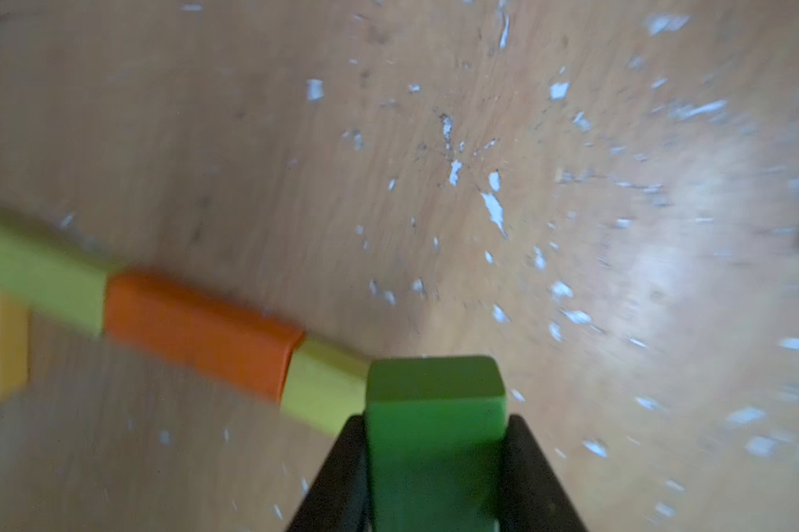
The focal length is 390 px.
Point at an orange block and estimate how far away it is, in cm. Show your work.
Location: (210, 335)
Opposite edges: (106, 297), (288, 365)
Apparent size = √((288 - 106)² + (365 - 297)²) = 194 px
True size ≈ 8.4 cm
Distance = focal length · true size / apparent size = 390 · 8.4 / 194 = 16.9 cm
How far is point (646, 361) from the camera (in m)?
0.15
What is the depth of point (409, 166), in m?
0.15
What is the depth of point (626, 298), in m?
0.14
